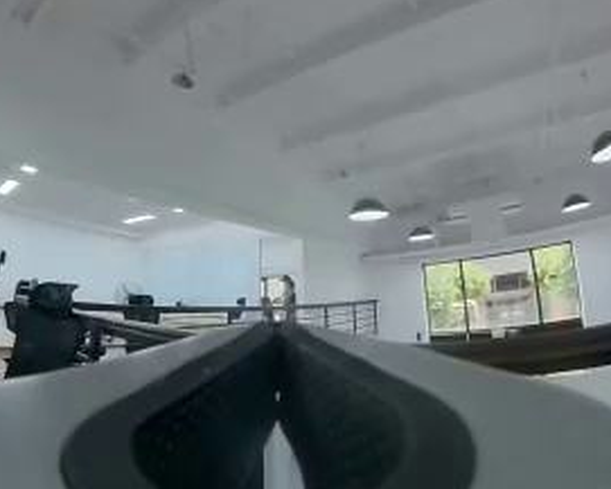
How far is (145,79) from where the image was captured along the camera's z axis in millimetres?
3456

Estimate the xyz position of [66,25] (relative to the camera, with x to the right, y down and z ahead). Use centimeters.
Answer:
(-235.7, -203.5, 238.7)

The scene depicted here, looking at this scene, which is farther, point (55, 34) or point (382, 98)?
point (382, 98)

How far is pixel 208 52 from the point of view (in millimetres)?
3231

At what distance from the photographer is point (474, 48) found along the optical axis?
322.1 centimetres

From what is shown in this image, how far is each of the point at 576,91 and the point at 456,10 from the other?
258.8 cm

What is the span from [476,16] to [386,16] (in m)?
0.944

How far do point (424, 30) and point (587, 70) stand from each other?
7.951 feet

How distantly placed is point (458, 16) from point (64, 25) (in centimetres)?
400.5

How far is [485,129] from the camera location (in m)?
4.832

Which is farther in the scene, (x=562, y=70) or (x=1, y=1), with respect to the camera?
(x=562, y=70)

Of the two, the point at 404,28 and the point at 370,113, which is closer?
the point at 404,28

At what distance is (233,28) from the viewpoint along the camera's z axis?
9.479 feet

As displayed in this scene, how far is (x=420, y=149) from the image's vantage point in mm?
5356

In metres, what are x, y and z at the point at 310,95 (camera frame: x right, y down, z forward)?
(0.081, -1.929, 4.147)

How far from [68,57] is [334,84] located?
3.160m

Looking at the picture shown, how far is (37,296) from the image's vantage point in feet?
4.976

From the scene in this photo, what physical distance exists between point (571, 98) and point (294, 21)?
161.69 inches

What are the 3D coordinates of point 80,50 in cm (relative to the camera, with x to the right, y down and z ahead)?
(-239.1, -194.3, 272.5)

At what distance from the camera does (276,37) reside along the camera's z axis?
308.1 cm

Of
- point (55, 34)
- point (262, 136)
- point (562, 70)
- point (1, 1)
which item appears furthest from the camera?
point (262, 136)

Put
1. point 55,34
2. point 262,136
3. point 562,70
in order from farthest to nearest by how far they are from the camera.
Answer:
point 262,136 → point 562,70 → point 55,34

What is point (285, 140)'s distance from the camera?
17.147ft
